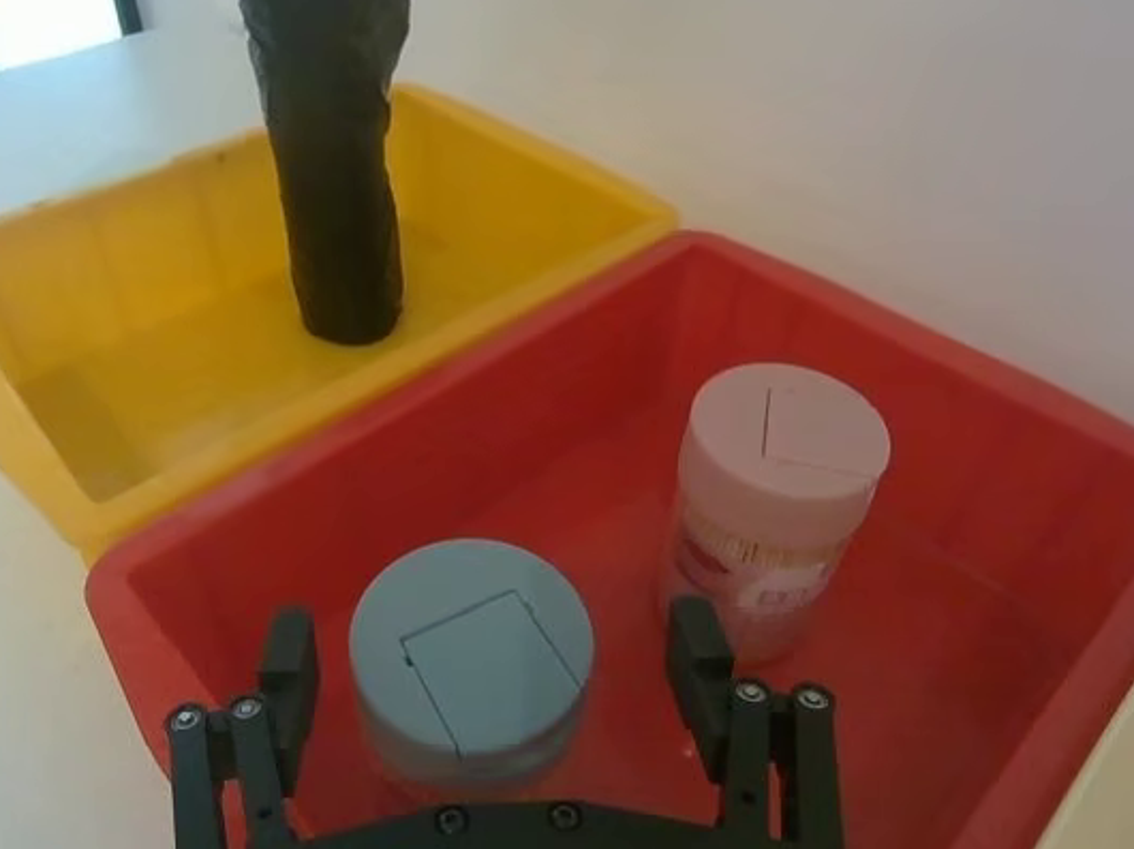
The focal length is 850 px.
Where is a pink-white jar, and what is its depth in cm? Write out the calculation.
Location: (779, 482)
Endpoints: (678, 473), (845, 544)
Apparent size = sqrt((845 - 678)^2 + (544 - 473)^2) = 181 px
Actual size: about 4.5 cm
Depth = focal length * actual size / apparent size = 850 * 4.5 / 181 = 21.1 cm
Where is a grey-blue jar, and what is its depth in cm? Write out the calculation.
Location: (473, 653)
Endpoints: (471, 539), (471, 781)
Apparent size = 781 - 539 = 242 px
Actual size: about 5.0 cm
Depth = focal length * actual size / apparent size = 850 * 5.0 / 242 = 17.6 cm
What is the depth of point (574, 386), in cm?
29.7
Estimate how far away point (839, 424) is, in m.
0.217
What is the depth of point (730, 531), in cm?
21.8
